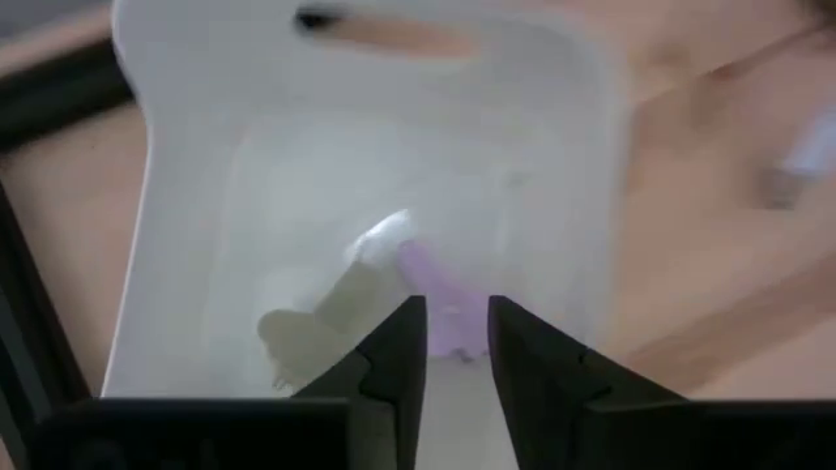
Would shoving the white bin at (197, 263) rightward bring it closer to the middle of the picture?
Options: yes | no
yes

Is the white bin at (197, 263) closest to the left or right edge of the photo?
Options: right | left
left

